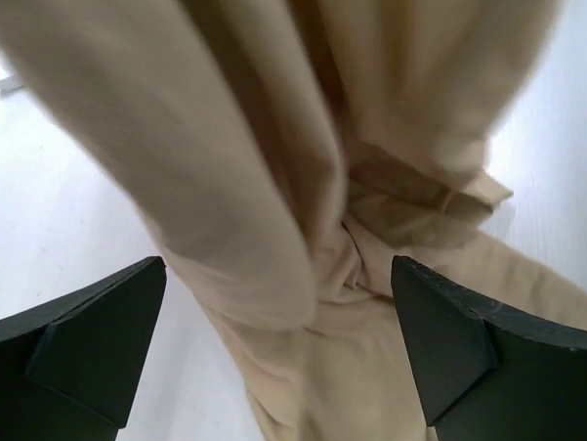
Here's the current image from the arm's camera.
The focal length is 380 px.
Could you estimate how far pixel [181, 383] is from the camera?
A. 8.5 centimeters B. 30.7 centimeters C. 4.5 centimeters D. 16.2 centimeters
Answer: B. 30.7 centimeters
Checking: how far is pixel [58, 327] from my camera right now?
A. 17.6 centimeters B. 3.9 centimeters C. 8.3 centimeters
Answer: C. 8.3 centimeters
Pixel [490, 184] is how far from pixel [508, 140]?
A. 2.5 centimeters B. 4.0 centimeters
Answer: B. 4.0 centimeters
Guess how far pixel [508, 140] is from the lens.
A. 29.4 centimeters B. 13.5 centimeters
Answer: A. 29.4 centimeters
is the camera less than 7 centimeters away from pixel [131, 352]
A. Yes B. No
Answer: B. No
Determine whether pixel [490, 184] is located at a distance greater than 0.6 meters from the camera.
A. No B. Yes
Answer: A. No
